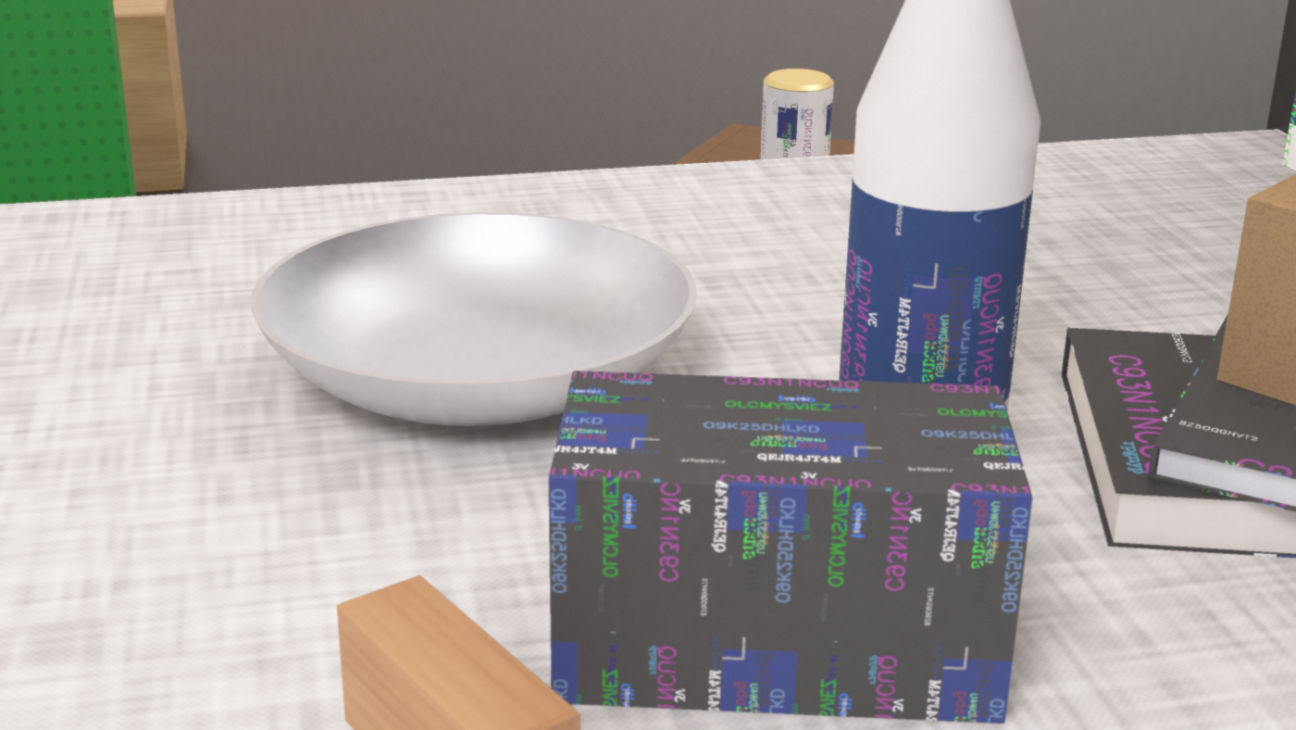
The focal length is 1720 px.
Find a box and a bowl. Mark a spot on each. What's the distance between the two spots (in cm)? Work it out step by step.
Box: pixel (786, 547), depth ≈ 47.4 cm
Bowl: pixel (471, 313), depth ≈ 74.4 cm
Offset in the image plane ≈ 13.5 cm
Depth offset = 74.4 − 47.4 = 27.0 cm
Total distance = √(offset in the image plane² + depth offset²) = √(13.5² + 27.0²) = 30.2 cm
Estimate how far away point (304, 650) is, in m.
0.525
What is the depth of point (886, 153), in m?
0.553
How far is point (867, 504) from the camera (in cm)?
46.7
